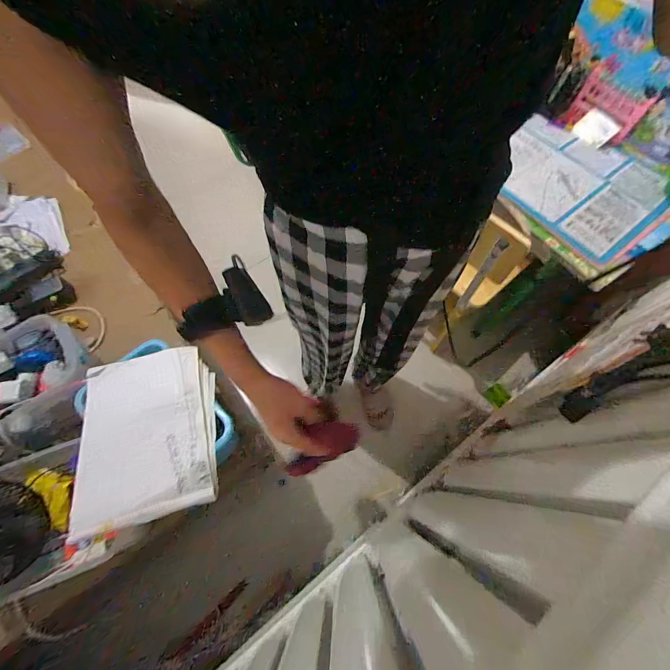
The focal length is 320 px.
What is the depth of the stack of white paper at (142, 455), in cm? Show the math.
Opposite edges: (146, 355), (146, 524)
Real span ≈ 30.8 cm
Span in pixels = 524 - 355 = 169 px
Distance = focal length × real span / span in pixels = 320 × 30.8 / 169 = 58.3 cm
